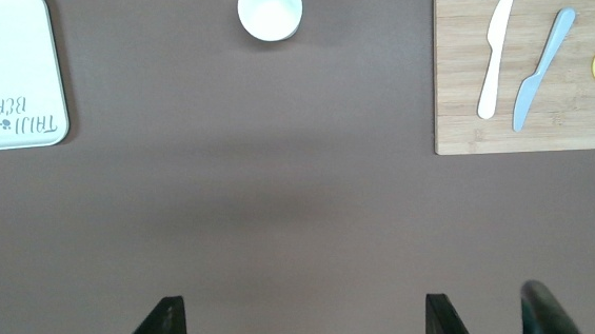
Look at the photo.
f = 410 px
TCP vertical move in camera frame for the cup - Up
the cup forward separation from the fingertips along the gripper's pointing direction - 390 mm
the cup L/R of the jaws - Left
